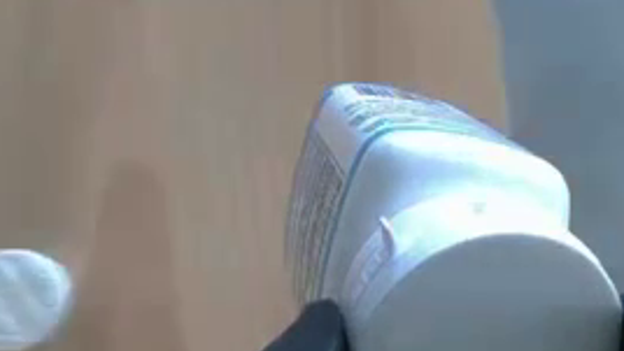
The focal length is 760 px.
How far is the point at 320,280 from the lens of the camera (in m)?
0.125

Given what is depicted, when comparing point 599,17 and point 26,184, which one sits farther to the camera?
point 599,17

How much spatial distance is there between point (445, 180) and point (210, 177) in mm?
130

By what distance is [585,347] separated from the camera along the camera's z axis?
94 millimetres

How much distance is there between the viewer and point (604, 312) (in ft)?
0.307

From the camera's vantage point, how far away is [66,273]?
215 mm

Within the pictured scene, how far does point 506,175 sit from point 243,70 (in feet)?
0.458

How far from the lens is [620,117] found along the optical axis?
1.478m

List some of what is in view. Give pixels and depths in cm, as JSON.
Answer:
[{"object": "white-capped bottle", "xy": [450, 307], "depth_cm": 9.1}]

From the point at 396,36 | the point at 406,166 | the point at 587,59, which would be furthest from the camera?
the point at 587,59

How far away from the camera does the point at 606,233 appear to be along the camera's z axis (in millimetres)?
1436

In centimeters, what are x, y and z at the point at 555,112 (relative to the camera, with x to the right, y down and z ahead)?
(47.9, -12.4, 143.8)

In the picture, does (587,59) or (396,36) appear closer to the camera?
(396,36)

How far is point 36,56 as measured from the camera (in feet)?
0.725

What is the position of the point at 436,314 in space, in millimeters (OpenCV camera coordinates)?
(15, 17, 91)

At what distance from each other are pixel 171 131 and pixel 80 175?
0.028 metres

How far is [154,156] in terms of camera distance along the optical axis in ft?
0.742

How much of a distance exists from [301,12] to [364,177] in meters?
0.137
